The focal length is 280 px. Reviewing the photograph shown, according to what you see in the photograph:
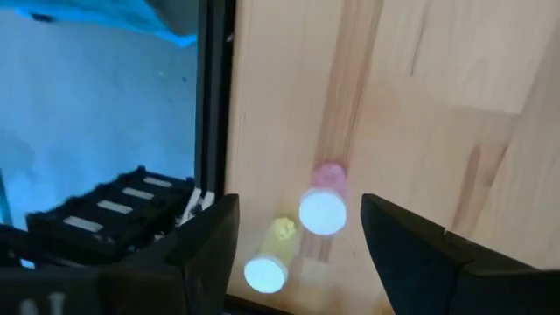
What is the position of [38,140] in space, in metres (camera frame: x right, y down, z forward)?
(-1.034, -0.061, 1.196)

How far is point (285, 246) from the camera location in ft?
0.684

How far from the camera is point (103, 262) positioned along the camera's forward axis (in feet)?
0.955

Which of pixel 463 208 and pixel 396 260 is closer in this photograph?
pixel 396 260

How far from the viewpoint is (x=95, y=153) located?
1125 mm

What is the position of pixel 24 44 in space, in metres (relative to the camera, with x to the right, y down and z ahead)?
(-0.969, -0.420, 1.065)

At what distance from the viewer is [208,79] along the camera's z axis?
21.5 cm

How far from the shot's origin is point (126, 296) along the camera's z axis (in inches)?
1.46

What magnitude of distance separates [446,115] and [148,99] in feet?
3.292

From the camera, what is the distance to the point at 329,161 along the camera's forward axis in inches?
8.24

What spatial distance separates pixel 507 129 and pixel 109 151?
4.047 feet

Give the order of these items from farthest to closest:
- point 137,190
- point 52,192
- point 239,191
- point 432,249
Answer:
1. point 52,192
2. point 137,190
3. point 239,191
4. point 432,249

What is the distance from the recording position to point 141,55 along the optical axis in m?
0.945

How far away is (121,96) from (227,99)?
0.970 meters

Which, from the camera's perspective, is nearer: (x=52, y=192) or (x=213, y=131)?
(x=213, y=131)

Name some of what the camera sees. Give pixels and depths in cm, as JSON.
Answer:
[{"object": "yellowish bottle", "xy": [267, 263], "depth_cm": 16.8}, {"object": "pink bottle", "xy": [324, 206], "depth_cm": 15.0}]

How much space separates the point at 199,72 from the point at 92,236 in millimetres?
221

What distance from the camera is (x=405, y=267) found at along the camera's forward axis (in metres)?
0.081
